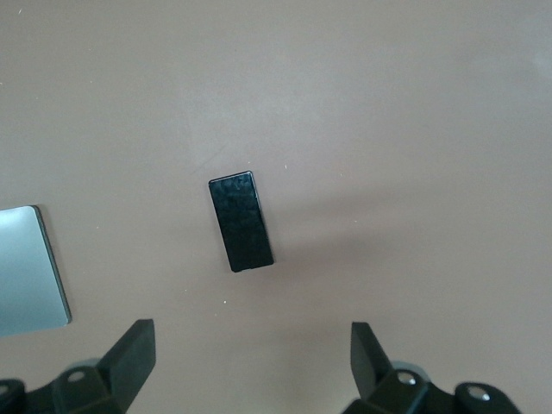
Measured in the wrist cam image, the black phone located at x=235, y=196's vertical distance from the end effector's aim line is 3.6 cm up.
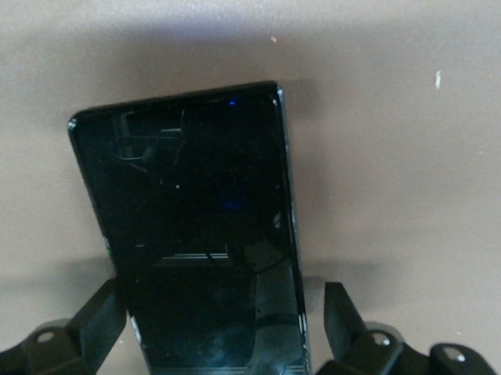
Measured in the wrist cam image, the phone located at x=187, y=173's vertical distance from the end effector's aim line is 6.3 cm up.
